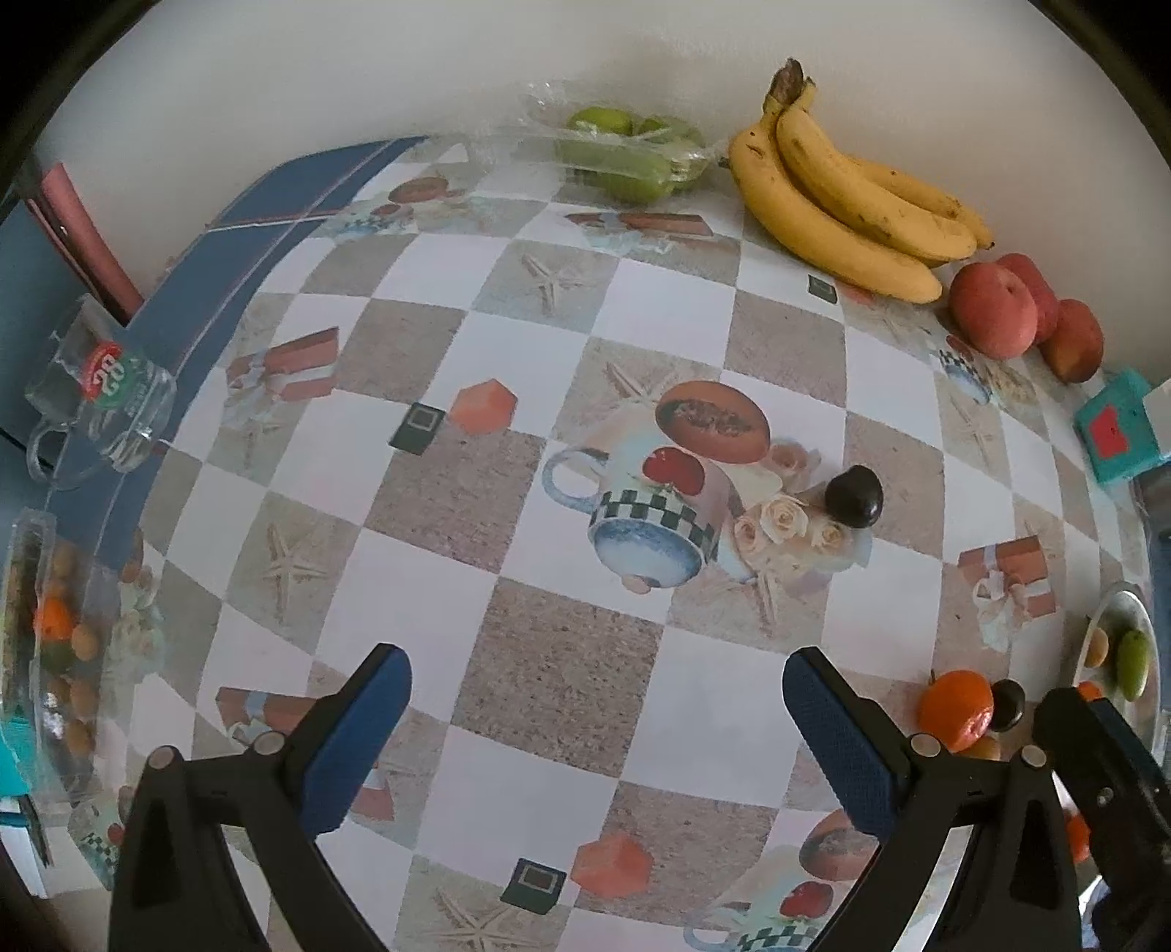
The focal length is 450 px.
**If the tangerine at <957, 705> got shoved toward the brown round fruit at <709, 418>, would it move to the right from the camera's view?**
no

**If you stood in front of the camera looking at it, would the tangerine at <957, 705> be on your left?**
yes

**Were the photo printed and hung upside down on a wall, which of the brown round fruit at <709, 418> or the tangerine at <957, 705> would be seen nearer the floor?**
the brown round fruit

**Using screen coordinates where y increases downward, is the dy needed to move a cursor from the tangerine at <957, 705> to the brown round fruit at <709, 418> positive or negative?**
negative

